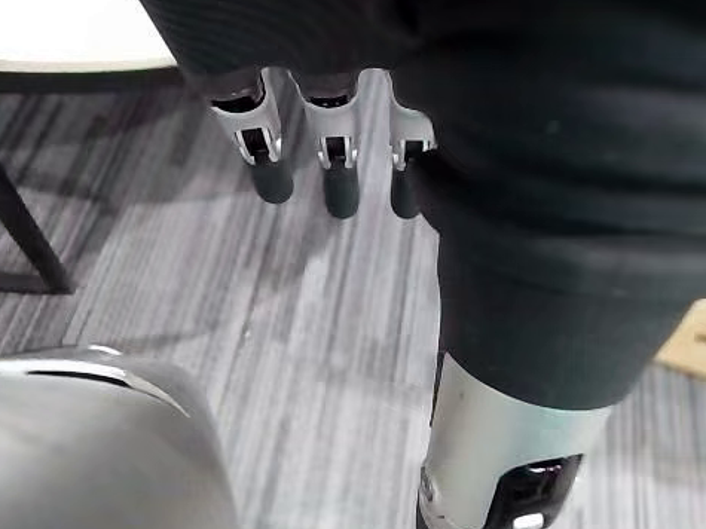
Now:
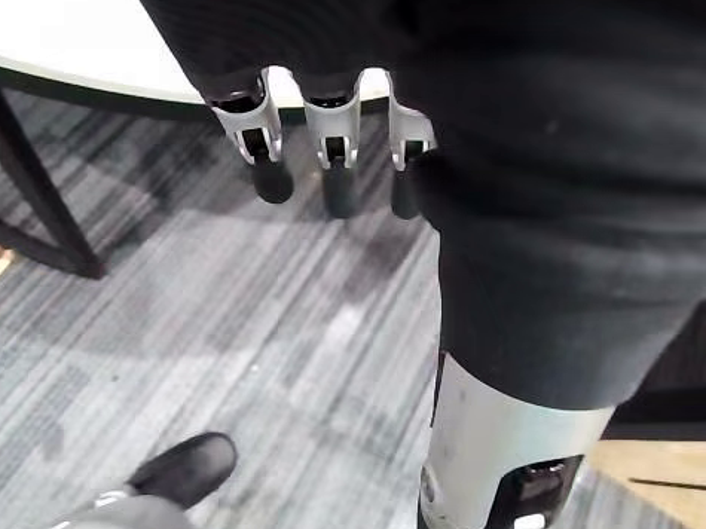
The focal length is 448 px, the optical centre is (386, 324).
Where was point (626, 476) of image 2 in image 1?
hidden
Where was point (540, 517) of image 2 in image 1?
on the gripper
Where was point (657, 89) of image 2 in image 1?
on the gripper
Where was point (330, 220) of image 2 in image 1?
hidden
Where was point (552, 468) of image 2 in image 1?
on the gripper
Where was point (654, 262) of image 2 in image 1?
on the gripper
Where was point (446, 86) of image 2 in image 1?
on the gripper
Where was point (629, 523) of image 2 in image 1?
hidden
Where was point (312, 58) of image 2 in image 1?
on the gripper
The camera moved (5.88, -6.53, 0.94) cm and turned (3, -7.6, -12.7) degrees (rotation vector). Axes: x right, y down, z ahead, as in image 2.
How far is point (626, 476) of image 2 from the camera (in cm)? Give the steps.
Match in image 1: hidden, so can't triangulate
Depth: about 64.3 cm
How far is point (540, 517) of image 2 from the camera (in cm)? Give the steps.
Match in image 1: it moves with the camera, so can't triangulate
Depth: about 9.6 cm
